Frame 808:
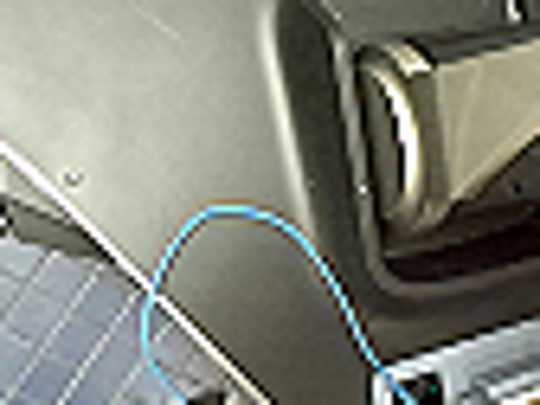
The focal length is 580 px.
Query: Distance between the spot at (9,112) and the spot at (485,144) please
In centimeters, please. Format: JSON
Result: {"answer_cm": 27.0}
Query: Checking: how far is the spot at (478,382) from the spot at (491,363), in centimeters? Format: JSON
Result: {"answer_cm": 1.9}
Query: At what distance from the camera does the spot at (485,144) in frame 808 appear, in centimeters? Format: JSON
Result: {"answer_cm": 27.7}
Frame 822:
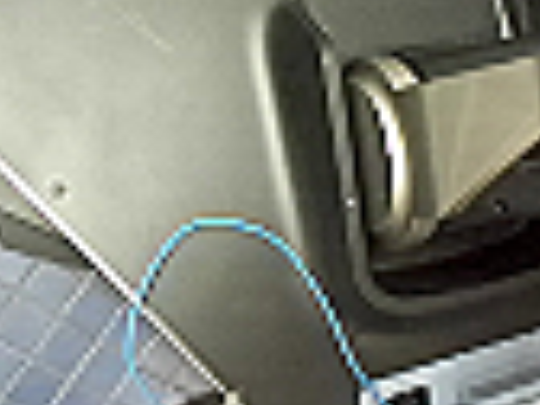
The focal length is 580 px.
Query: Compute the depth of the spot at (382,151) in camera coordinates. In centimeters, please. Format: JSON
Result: {"answer_cm": 33.5}
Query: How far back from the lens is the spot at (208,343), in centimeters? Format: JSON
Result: {"answer_cm": 37.1}
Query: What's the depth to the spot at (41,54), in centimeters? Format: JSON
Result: {"answer_cm": 35.5}
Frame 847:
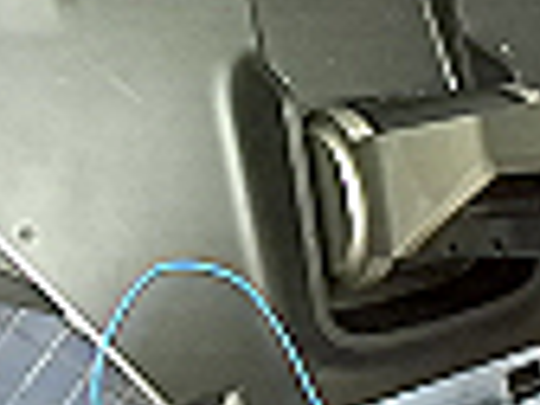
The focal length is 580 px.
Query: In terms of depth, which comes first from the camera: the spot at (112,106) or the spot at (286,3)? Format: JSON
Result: {"answer": "spot at (112,106)"}
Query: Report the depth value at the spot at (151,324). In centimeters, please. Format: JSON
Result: {"answer_cm": 37.7}
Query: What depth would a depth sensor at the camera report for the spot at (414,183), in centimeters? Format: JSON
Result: {"answer_cm": 30.6}
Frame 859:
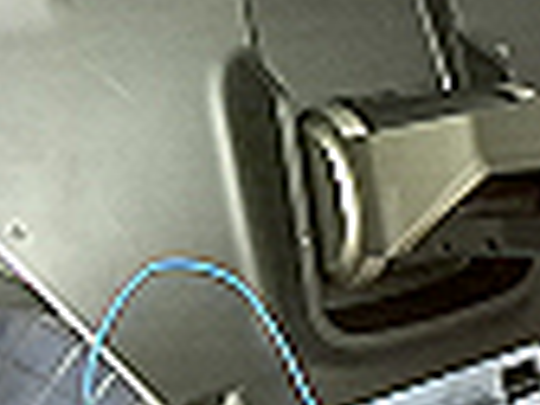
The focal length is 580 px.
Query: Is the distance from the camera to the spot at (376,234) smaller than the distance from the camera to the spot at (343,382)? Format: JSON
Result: {"answer": true}
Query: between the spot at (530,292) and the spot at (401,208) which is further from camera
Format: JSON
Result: {"answer": "spot at (530,292)"}
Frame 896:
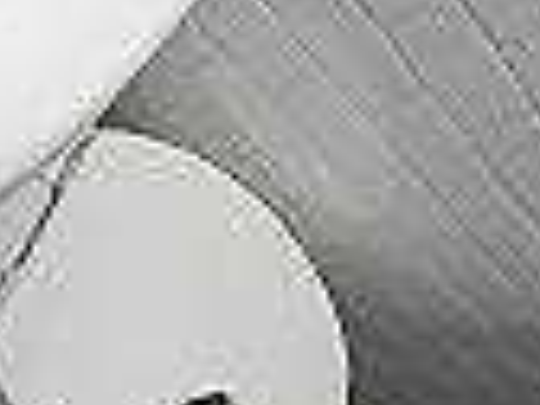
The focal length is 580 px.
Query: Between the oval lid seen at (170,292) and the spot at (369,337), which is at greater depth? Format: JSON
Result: {"answer": "spot at (369,337)"}
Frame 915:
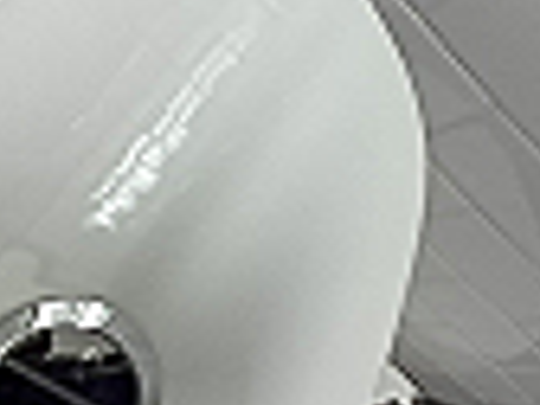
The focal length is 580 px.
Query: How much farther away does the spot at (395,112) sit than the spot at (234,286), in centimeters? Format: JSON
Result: {"answer_cm": 6.5}
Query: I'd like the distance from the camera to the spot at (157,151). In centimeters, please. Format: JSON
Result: {"answer_cm": 20.7}
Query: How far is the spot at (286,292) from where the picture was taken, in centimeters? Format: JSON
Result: {"answer_cm": 22.2}
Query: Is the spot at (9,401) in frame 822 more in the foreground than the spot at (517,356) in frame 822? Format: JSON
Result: {"answer": false}
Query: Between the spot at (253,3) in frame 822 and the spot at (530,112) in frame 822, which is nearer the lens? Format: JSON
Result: {"answer": "spot at (530,112) in frame 822"}
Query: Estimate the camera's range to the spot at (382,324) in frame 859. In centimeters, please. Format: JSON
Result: {"answer_cm": 41.6}
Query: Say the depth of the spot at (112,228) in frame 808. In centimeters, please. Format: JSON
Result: {"answer_cm": 35.8}
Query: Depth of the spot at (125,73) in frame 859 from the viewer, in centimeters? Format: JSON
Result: {"answer_cm": 39.2}
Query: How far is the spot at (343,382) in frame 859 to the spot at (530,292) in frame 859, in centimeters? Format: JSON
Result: {"answer_cm": 18.5}
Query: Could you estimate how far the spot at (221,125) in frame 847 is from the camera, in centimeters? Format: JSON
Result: {"answer_cm": 40.7}
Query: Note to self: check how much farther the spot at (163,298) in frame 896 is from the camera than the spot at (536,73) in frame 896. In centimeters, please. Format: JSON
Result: {"answer_cm": 12.0}
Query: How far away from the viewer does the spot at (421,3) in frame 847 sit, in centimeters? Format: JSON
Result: {"answer_cm": 51.6}
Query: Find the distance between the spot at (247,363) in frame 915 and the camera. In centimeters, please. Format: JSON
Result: {"answer_cm": 20.8}
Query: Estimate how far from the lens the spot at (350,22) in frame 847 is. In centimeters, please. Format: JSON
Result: {"answer_cm": 48.9}
